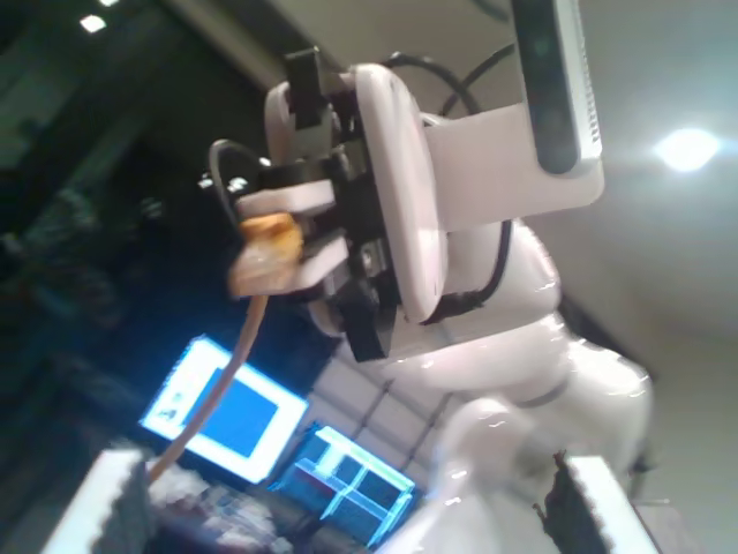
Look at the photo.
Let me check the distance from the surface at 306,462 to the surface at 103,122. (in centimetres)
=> The distance is about 160.4 centimetres.
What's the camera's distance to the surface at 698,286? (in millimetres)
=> Looks like 3124 millimetres.
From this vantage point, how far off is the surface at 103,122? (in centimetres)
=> Close to 280.2 centimetres.
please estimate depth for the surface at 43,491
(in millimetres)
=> Roughly 1973 millimetres from the viewpoint.
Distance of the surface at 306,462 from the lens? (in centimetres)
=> Roughly 212.5 centimetres.
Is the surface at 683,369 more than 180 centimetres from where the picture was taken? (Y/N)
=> Y
